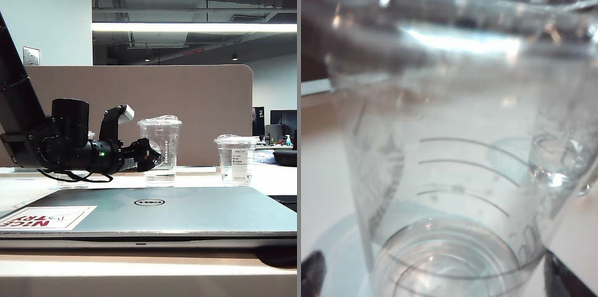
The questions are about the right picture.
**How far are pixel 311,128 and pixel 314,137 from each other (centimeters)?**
Estimated: 2.0 cm.

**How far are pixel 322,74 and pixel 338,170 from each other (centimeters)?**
Estimated: 17.4 cm.

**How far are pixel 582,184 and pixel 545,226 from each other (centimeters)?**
Estimated: 7.2 cm.

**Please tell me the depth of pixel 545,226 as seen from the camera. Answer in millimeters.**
Its depth is about 218 mm.

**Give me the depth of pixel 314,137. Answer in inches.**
Maybe 11.5 in.

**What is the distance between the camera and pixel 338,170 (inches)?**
Around 9.8 in.

